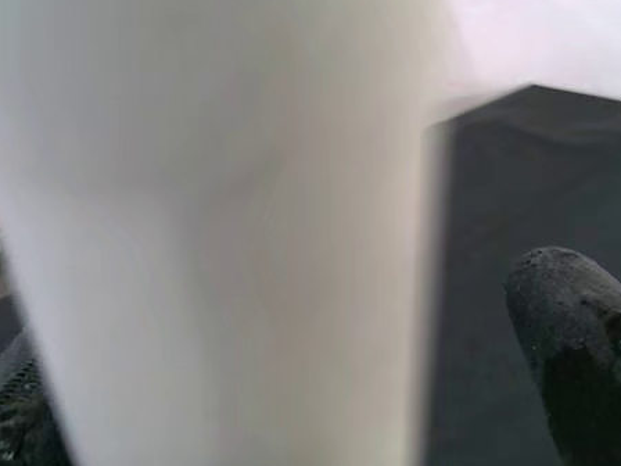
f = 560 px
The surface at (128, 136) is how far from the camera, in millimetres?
About 52 mm from the camera.
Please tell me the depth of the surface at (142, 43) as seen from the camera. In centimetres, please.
Maybe 4.8 cm.
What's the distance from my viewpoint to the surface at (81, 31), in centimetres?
Approximately 4.8 cm.
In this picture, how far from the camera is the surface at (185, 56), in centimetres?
Roughly 4.8 cm.
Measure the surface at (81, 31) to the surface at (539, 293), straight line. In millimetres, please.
About 73 mm.
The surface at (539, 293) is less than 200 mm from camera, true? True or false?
true
